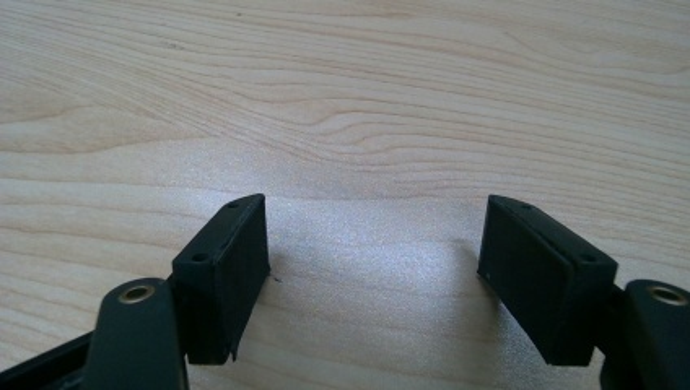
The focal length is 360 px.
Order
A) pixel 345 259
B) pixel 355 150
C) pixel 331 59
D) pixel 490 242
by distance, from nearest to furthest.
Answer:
pixel 490 242 < pixel 345 259 < pixel 355 150 < pixel 331 59

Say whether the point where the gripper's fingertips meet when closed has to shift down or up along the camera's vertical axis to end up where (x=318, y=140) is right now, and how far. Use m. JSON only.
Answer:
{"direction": "up", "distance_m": 0.026}

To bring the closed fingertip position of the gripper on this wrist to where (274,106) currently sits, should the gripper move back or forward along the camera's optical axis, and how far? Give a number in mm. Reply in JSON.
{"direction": "forward", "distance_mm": 25}

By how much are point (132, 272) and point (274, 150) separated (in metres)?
0.06

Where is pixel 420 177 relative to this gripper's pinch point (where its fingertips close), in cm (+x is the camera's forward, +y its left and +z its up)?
(0.8, -1.7, 1.2)

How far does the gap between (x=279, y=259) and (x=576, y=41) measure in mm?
161

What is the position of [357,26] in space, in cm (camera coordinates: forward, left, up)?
(16.3, -0.6, 7.8)

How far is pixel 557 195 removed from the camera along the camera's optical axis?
0.384ft

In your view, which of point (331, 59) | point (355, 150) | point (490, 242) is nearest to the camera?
point (490, 242)

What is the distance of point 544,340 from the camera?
0.07 meters

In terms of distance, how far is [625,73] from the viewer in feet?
0.48

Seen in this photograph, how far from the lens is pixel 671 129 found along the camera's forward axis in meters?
0.13

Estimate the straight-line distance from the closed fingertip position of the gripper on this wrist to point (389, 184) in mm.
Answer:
14

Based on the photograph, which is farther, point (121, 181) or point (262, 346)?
point (121, 181)

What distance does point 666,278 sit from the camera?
10.3cm

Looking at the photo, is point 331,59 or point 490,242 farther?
point 331,59

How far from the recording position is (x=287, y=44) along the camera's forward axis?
156 mm

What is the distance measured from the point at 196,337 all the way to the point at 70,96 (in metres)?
0.13

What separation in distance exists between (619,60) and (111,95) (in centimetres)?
21.3

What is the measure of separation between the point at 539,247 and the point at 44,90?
18.4 centimetres

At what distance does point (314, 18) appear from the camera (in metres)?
0.17

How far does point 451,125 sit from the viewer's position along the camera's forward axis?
132 mm

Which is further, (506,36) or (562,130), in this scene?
(506,36)

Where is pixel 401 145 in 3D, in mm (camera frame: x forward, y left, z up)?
(127, -20, 18)

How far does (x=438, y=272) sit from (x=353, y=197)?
0.04 meters

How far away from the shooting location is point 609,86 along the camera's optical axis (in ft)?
0.47

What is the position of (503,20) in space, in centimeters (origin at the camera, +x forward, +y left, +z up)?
(16.6, -7.5, 8.2)
